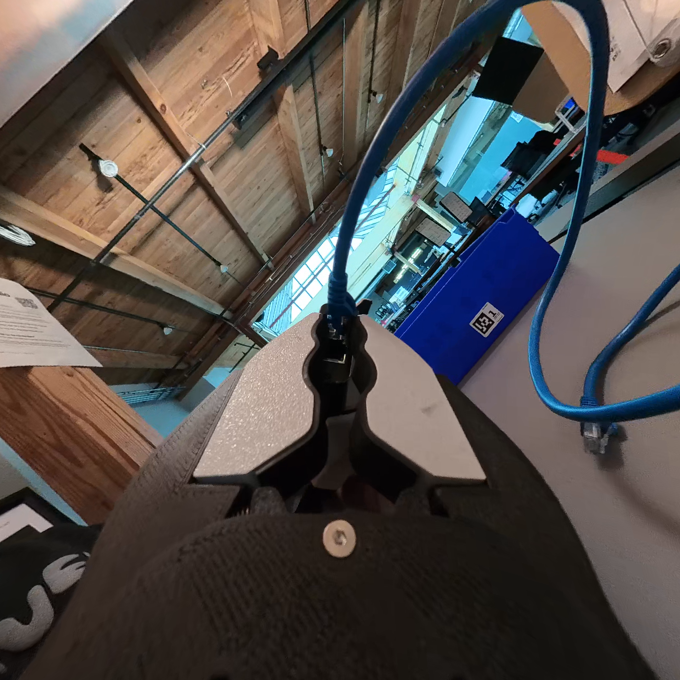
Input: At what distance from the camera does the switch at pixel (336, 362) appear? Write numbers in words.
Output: thirteen centimetres
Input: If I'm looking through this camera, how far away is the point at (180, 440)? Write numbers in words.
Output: seven centimetres
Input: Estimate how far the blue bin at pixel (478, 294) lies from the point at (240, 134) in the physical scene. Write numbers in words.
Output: three hundred eighty-six centimetres
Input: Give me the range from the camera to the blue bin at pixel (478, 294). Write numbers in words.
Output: thirty-nine centimetres
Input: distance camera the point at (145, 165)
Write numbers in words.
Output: two hundred sixty-three centimetres
